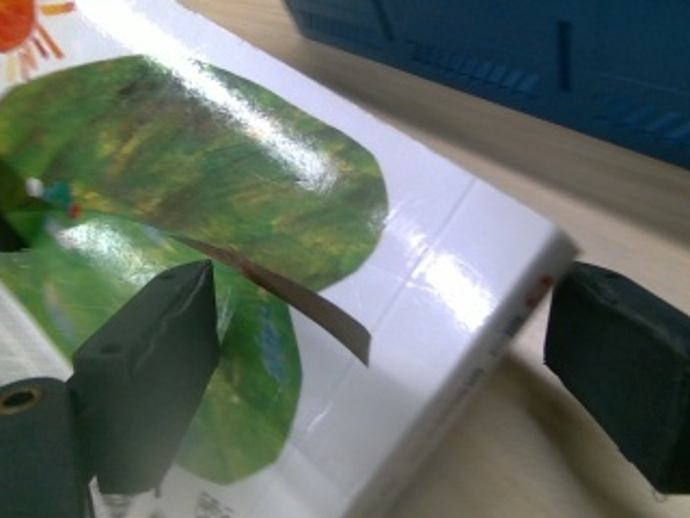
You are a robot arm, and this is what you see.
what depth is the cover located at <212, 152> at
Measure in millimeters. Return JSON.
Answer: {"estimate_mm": 110}
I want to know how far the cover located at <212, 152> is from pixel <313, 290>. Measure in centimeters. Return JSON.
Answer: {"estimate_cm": 4.4}
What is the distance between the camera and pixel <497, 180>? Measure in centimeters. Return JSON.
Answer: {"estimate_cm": 16.1}
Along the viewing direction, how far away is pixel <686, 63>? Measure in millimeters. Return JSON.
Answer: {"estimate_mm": 113}
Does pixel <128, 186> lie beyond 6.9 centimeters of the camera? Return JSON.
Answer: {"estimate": true}
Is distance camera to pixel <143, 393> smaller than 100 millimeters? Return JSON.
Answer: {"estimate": true}
